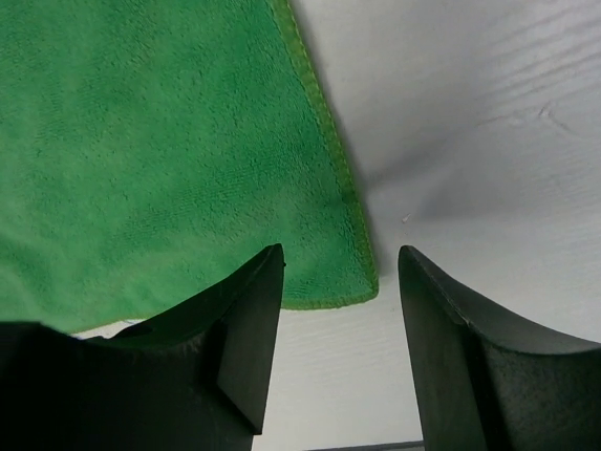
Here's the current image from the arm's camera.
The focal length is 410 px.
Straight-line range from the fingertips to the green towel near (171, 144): 3.2 in.
